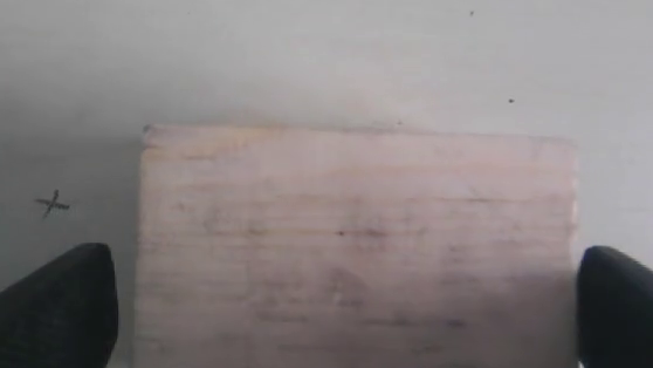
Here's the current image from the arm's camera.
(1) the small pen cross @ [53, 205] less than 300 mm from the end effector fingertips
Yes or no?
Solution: yes
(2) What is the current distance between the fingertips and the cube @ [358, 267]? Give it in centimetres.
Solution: 1.7 cm
